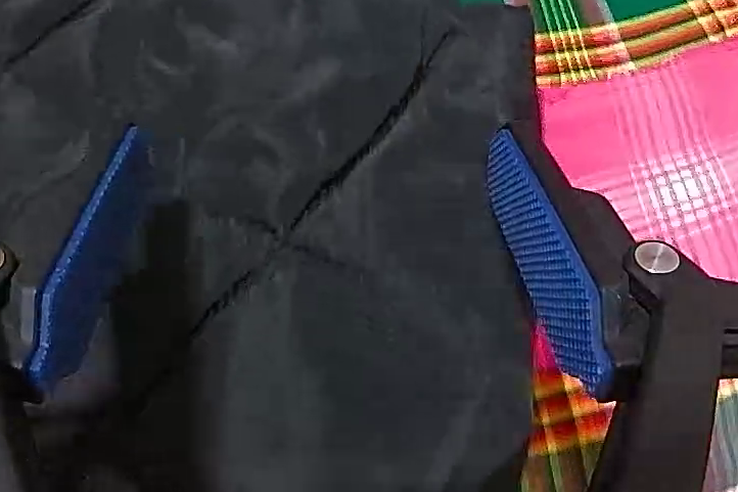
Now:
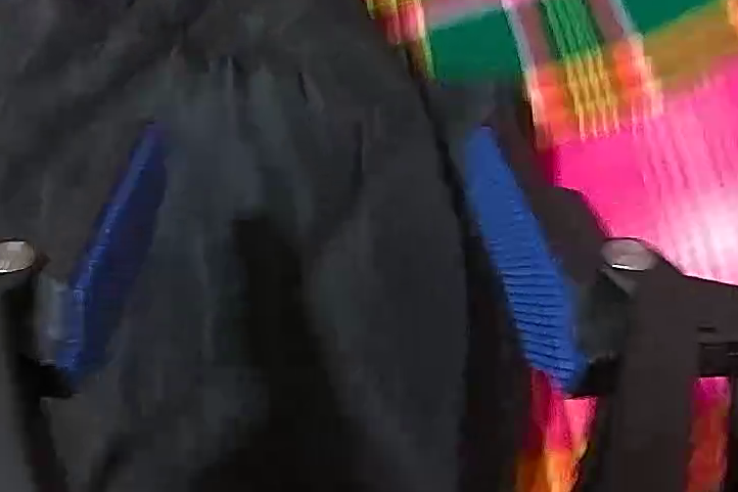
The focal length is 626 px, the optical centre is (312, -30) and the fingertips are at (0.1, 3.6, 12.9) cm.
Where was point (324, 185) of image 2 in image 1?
[339, 112]
